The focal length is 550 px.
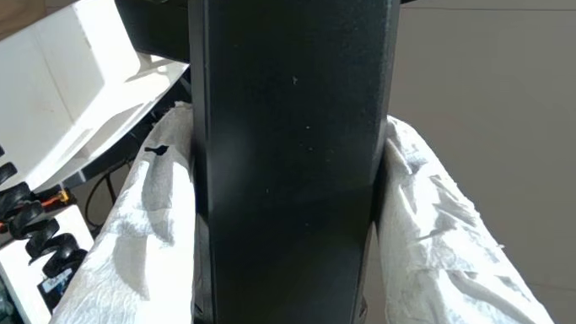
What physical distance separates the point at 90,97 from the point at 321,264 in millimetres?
280

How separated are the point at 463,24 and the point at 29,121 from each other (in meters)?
0.824

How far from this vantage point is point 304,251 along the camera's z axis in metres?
0.134

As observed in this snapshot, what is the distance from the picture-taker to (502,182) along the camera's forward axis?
1054 mm

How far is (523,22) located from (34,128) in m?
0.859

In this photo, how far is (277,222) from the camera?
12.9cm

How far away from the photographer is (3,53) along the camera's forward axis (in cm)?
36.8

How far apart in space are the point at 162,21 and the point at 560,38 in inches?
32.25

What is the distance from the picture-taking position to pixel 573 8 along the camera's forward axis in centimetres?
94.6

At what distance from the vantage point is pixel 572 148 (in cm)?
100.3

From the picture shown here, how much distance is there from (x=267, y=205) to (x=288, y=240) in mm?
11

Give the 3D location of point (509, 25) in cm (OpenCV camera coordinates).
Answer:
(37.8, -23.5, 98.1)

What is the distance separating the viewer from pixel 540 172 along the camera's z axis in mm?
1030

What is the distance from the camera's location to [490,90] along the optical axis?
1.018 m

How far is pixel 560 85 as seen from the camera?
98.2 centimetres

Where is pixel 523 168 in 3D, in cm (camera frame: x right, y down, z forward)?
(42.1, 1.1, 103.7)

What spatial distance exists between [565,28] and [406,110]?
289 millimetres

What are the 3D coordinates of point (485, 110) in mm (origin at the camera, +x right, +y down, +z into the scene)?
(352, -93, 1028)
